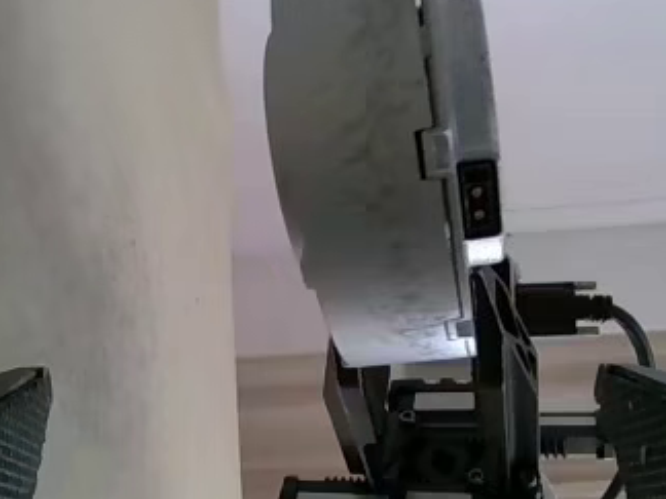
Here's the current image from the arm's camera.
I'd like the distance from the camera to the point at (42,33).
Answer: 24.5 cm
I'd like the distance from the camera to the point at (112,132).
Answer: 31.0 cm
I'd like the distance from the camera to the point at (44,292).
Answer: 22.9 cm
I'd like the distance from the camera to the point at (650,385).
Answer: 9.9 cm
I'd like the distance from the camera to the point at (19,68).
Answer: 22.6 cm
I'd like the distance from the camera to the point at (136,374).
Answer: 31.9 cm
